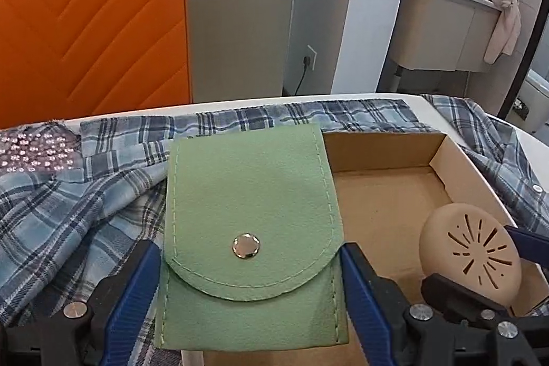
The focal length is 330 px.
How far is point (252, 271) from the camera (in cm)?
10.7
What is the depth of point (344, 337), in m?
0.092
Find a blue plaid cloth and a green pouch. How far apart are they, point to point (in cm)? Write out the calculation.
Blue plaid cloth: at (16, 247), depth ≈ 17.3 cm
Green pouch: at (265, 184), depth ≈ 12.5 cm
Offset across the image ≈ 16.9 cm
Depth offset = 17.3 − 12.5 = 4.8 cm
Straight-line distance = √(offset across the image² + depth offset²) = √(16.9² + 4.8²) = 17.6 cm
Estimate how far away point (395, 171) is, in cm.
27.5
